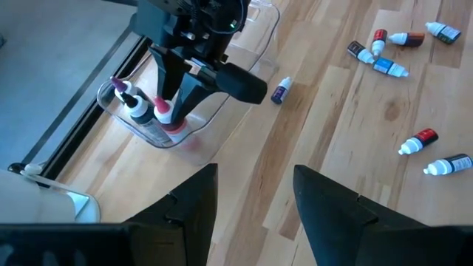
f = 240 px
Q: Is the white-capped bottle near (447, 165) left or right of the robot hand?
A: Right for the white-capped bottle near (447, 165).
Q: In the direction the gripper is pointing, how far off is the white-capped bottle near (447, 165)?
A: Roughly 16.0 centimeters ahead of the tips.
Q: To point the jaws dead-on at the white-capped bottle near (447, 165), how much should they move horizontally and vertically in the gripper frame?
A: You'd move 24.1 centimeters right and 7.7 centimeters down.
